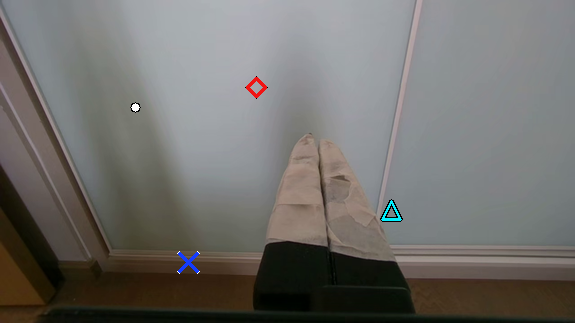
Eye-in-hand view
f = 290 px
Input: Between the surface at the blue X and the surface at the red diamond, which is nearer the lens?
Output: the surface at the red diamond
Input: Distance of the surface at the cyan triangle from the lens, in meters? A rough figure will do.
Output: 0.81 m
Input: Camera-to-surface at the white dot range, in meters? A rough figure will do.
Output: 0.64 m
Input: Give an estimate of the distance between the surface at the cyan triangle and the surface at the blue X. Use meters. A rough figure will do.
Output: 0.64 m
